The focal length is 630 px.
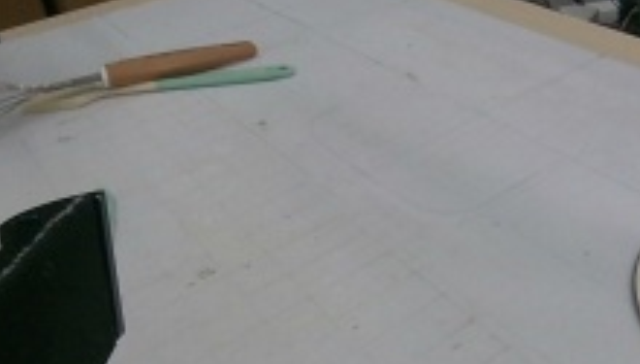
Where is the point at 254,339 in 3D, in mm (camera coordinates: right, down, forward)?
(-28, 69, 278)

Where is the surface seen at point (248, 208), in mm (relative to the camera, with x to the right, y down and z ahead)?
(-39, 15, 356)

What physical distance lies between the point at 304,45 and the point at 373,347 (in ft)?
1.077

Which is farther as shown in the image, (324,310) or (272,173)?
(272,173)

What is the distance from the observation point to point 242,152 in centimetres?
40.5

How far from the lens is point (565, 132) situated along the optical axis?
386 millimetres

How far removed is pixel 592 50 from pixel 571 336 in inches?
11.45

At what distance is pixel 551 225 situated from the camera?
31.8 centimetres

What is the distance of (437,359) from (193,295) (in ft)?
0.394

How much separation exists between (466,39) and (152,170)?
27.6 cm

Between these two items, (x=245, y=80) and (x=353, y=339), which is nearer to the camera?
(x=353, y=339)

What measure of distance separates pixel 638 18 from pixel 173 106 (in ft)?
4.956

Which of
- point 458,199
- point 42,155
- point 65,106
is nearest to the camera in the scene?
point 458,199

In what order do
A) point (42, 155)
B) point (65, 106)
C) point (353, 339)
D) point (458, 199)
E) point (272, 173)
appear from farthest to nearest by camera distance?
point (65, 106), point (42, 155), point (272, 173), point (458, 199), point (353, 339)

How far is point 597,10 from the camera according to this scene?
6.331ft

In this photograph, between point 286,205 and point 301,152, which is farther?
point 301,152

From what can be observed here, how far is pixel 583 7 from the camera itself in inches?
77.15

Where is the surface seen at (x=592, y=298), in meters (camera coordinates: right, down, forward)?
(0.121, 0.052, 0.275)

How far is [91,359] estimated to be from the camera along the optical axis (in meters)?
0.083

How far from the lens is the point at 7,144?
445 millimetres

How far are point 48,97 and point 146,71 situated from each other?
0.080 metres

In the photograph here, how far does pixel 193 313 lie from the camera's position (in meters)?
0.296

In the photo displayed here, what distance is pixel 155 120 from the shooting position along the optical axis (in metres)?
0.452
